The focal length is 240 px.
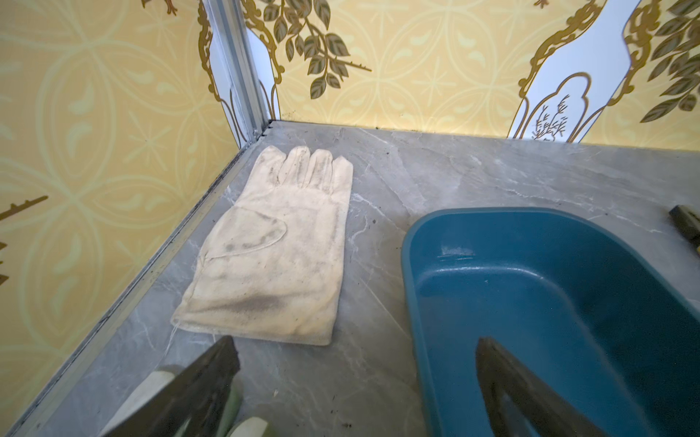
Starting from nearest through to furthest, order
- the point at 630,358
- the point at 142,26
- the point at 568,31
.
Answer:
the point at 630,358 < the point at 142,26 < the point at 568,31

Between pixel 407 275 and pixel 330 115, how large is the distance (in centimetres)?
38.5

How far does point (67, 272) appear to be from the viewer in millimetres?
216

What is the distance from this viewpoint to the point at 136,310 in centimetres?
21.1

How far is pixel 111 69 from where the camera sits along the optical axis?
9.40 inches

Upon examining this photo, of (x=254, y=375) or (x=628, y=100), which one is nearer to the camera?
(x=254, y=375)

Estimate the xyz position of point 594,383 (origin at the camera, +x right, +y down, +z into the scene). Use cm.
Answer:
(17.3, 11.6, 17.4)

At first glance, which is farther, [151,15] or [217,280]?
[151,15]

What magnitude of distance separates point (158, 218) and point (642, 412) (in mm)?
467

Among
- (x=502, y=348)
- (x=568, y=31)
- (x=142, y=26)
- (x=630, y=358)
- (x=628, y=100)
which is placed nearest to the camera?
(x=502, y=348)

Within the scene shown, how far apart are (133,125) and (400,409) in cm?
35.6

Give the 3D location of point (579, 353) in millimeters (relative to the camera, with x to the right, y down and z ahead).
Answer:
(175, 103, 188)

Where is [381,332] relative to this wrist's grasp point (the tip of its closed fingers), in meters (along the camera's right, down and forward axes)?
(0.023, 0.040, 0.100)

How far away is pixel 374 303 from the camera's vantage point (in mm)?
212

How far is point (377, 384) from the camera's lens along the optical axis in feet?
0.56

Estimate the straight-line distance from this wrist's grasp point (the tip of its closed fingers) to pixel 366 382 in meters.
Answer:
0.10

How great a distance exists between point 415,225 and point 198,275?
0.651ft

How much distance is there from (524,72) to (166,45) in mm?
500

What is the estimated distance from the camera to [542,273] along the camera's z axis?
0.23 m

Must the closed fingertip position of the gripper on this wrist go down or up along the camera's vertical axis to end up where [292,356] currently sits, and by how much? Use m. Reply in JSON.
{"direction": "down", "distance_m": 0.053}

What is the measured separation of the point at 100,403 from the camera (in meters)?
0.17

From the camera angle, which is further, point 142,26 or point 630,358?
point 142,26

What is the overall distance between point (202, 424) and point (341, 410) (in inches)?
4.41

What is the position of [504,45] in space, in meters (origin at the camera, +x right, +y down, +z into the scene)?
(0.226, -0.230, 0.362)

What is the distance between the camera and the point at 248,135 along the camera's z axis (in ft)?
1.52

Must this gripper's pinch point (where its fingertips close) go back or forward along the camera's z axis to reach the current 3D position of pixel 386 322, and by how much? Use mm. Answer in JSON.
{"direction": "forward", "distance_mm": 105}

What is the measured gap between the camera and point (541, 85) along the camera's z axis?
0.39m
